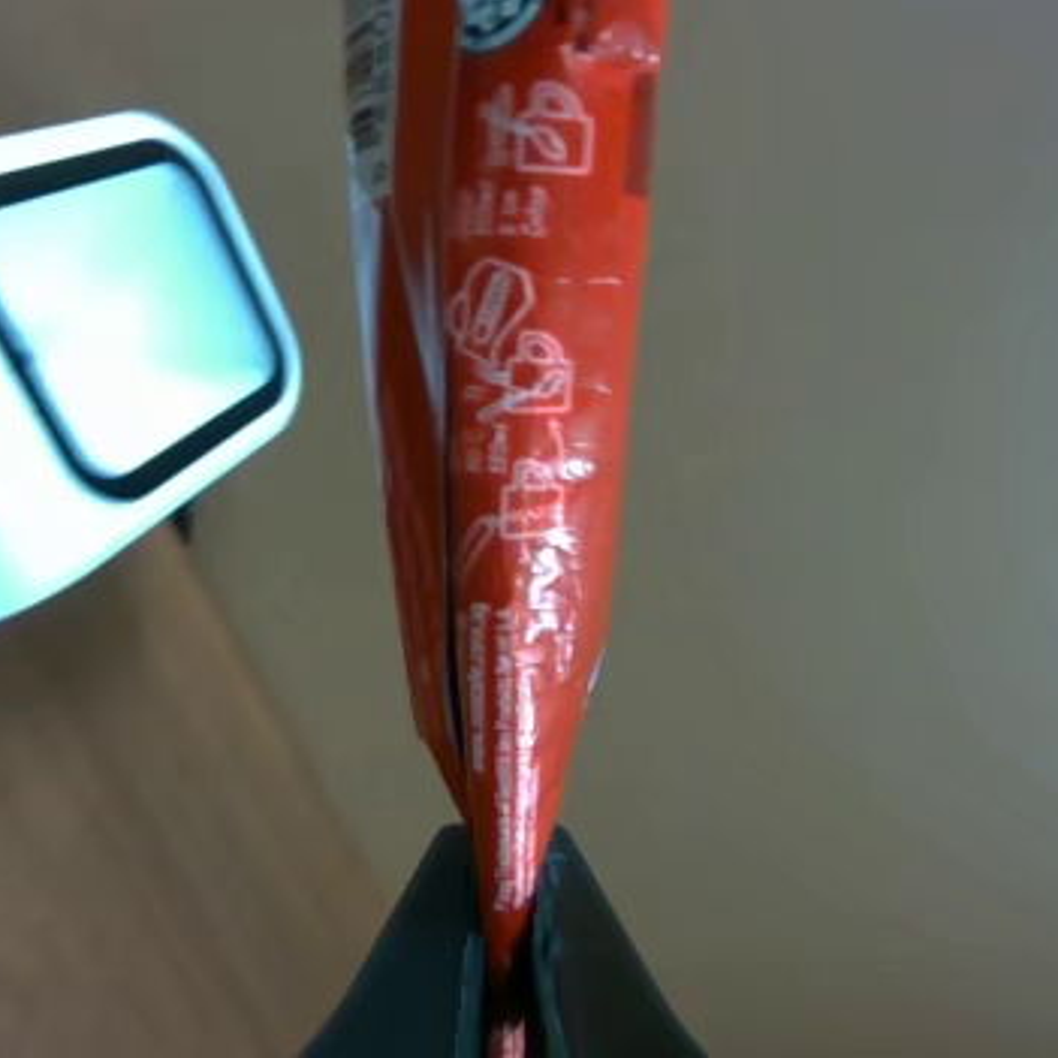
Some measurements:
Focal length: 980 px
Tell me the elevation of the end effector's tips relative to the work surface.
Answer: 162 millimetres
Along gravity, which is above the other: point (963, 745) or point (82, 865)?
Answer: Point (963, 745)
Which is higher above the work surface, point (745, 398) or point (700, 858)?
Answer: Point (745, 398)
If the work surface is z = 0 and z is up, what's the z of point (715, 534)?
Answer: 192 millimetres
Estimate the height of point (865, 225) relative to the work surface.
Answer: 268 millimetres
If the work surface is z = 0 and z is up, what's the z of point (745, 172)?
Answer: 237 millimetres
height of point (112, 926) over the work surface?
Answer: 0 millimetres
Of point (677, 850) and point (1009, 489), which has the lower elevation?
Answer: Point (677, 850)
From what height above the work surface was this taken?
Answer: 191 millimetres
